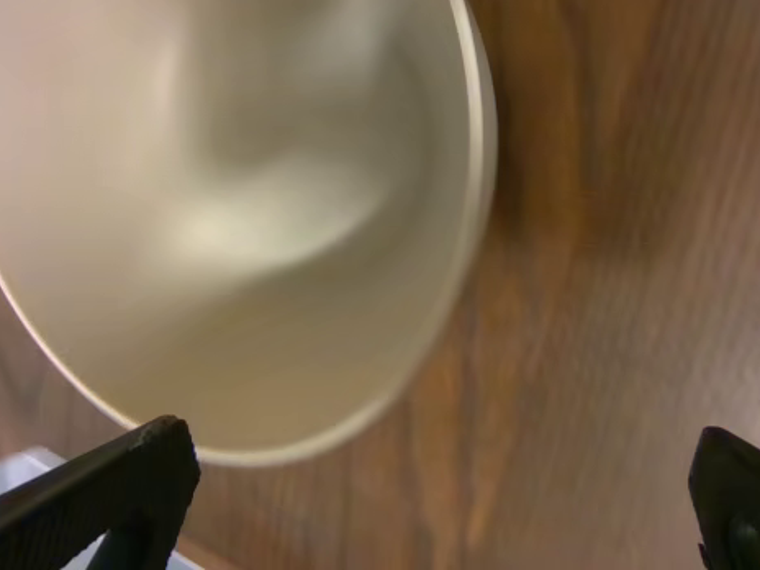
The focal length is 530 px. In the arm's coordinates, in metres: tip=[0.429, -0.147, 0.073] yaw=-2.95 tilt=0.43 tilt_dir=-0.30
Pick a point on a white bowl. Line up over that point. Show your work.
White bowl: pixel (220, 135)
Where the gripper would land: (535, 327)
Error right in the image ≈ -0.122 m
Error up in the image ≈ 0.061 m
Image right, in the arm's axes = (cos(yaw), sin(yaw)) = (cos(-2.95), sin(-2.95)) = (-0.982, -0.190)
Image up, in the arm's axes = (-sin(yaw), cos(yaw)) = (0.190, -0.982)
Move = error right × image right + error up × image up = -0.122 × (-0.982, -0.190) + 0.061 × (0.190, -0.982) = (0.131, -0.037) m
New position = tip + move = (0.429, -0.147) + (0.131, -0.037) = (0.560, -0.184) m
Length of the move = √(0.131² + (-0.037)²) = 0.136 m
Lined up before the move (within 0.02 m)? 0.136 ≥ 0.02, so no
